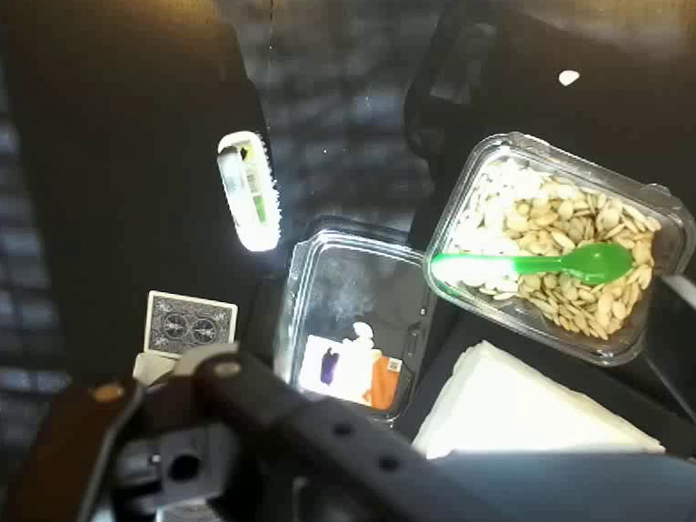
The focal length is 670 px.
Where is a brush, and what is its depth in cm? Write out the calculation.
Pixel: (249, 192)
Opposite edges: (236, 132), (266, 251)
Apparent span = sqrt((266 - 236)^2 + (251 - 132)^2) = 123 px
Real span: about 10.3 cm
Distance = focal length * real span / apparent span = 670 * 10.3 / 123 = 56.1 cm
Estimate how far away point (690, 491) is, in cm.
8.8
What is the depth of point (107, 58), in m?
0.63
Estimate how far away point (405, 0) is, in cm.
58.0
